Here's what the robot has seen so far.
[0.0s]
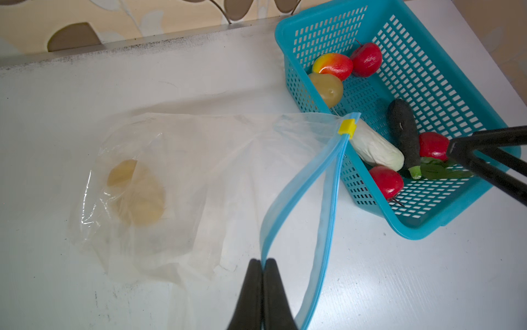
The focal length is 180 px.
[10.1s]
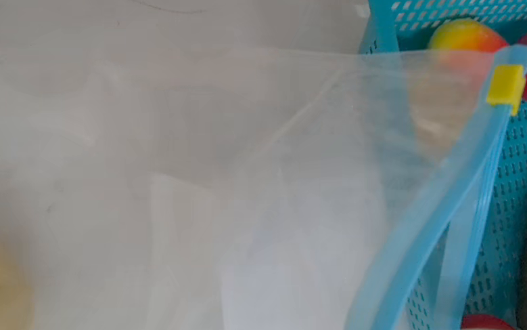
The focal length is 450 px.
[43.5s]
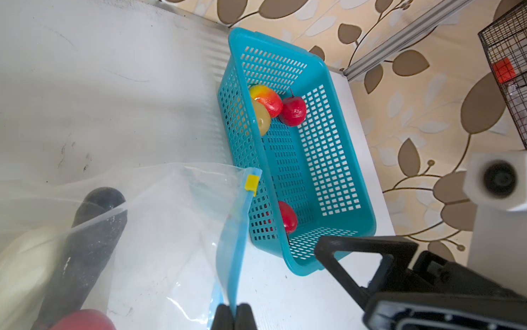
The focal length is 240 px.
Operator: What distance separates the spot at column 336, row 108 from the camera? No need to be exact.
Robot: 520 millimetres
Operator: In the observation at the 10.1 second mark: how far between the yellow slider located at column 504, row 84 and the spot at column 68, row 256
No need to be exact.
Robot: 279 millimetres
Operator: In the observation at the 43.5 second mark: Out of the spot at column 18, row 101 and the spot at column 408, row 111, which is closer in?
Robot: the spot at column 18, row 101
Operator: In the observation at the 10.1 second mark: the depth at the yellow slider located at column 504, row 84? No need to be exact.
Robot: 146 millimetres
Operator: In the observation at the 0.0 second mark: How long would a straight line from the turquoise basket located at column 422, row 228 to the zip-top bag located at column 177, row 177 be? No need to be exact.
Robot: 360 millimetres
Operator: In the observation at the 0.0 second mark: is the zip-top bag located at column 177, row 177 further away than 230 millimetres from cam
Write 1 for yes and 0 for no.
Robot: 1
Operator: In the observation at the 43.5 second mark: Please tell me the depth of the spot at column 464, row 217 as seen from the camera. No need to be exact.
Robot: 712 millimetres
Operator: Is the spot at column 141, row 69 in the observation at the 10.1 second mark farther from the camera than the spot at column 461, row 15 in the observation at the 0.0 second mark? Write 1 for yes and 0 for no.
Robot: 0
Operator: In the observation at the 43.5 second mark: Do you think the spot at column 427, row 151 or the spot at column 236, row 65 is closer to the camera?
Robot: the spot at column 236, row 65
